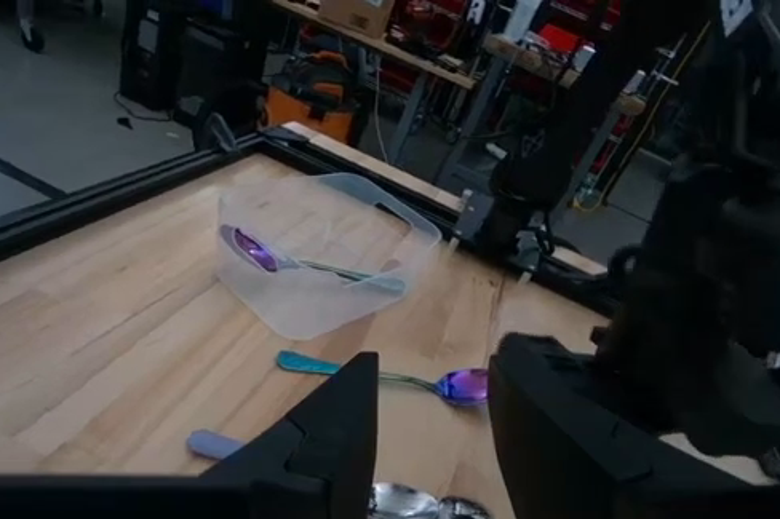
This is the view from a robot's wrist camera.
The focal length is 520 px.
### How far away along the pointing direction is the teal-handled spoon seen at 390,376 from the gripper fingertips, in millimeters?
304

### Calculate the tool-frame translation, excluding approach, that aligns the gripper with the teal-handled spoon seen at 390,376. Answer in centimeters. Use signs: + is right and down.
-1.4, 16.7

